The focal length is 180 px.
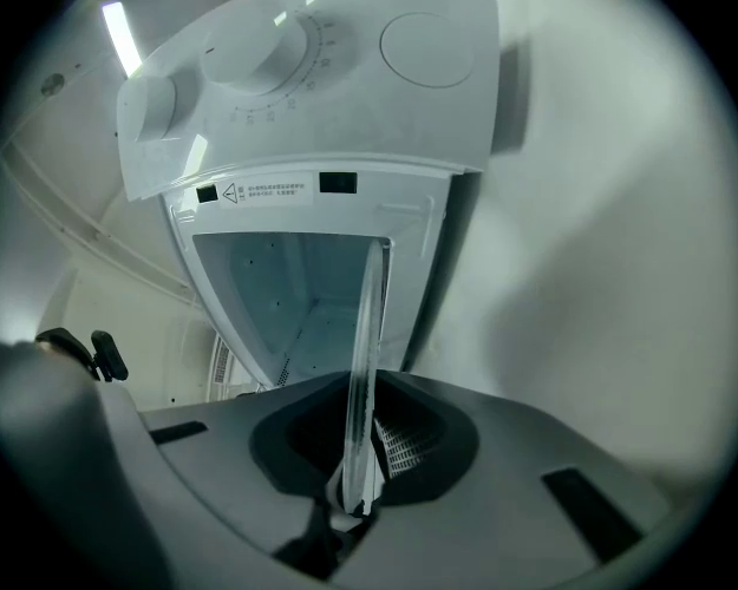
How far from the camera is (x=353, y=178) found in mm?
85

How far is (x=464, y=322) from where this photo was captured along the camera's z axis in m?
0.105

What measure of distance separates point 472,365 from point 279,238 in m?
0.334

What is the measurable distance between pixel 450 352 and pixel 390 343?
0.062 meters

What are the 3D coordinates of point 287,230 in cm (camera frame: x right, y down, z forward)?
(-5.4, -4.2, 10.7)

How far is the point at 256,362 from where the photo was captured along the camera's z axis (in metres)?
0.230

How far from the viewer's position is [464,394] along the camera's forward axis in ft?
0.234

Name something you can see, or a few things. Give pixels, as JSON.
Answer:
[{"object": "plate", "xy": [366, 345]}]

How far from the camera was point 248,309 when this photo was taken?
210 mm

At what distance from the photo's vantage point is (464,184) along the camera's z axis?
0.317 ft

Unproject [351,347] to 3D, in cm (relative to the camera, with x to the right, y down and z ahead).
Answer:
(-3.9, 11.6, 38.2)

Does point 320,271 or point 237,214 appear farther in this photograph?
point 320,271

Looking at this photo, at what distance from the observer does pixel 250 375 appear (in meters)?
0.260

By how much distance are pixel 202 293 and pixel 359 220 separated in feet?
0.606

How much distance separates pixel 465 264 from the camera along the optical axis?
10.6 cm

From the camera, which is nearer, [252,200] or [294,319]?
[252,200]

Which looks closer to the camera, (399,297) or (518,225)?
(518,225)

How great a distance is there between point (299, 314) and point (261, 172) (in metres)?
0.354
